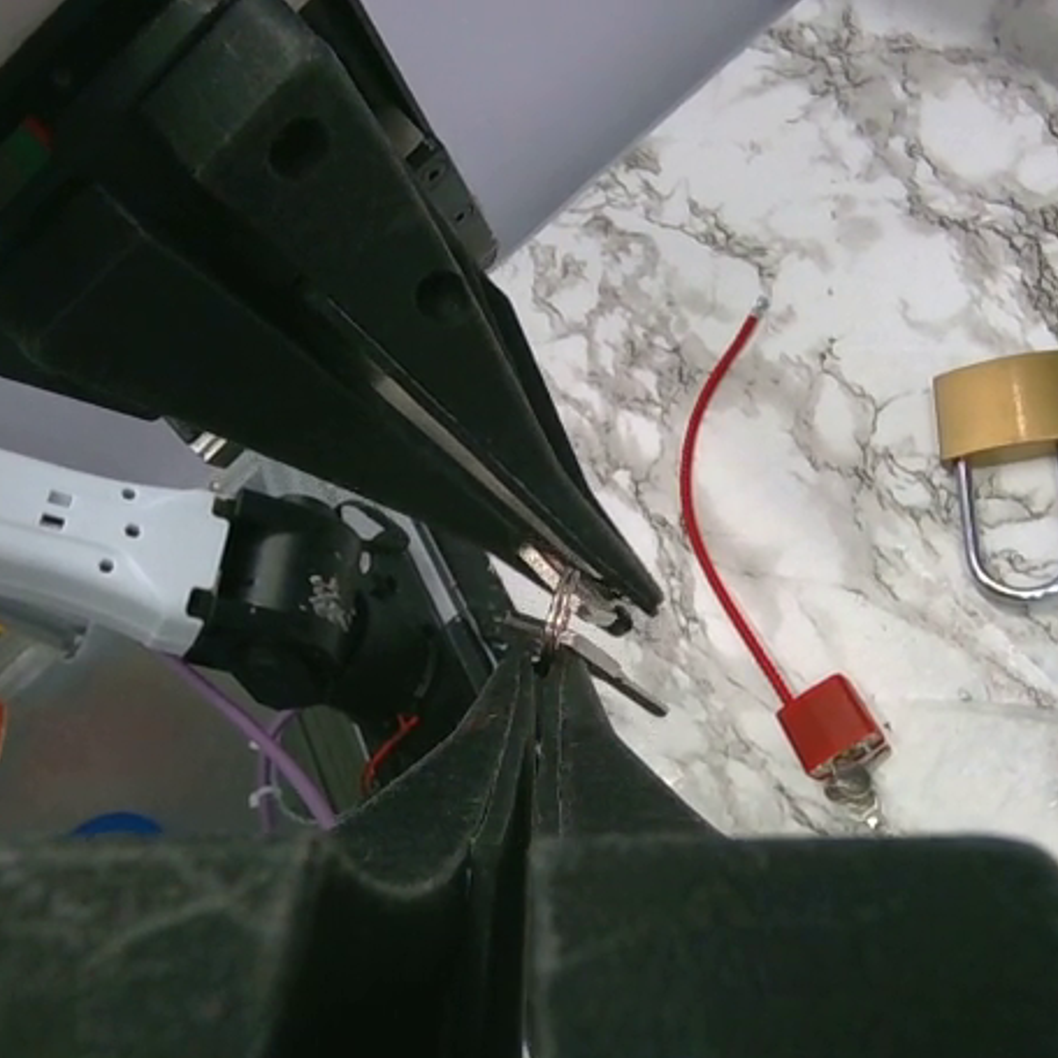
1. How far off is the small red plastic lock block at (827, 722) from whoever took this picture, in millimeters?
I'd estimate 370 mm.
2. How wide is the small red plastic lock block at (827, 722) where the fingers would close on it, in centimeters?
Best guess: 3.4 cm.
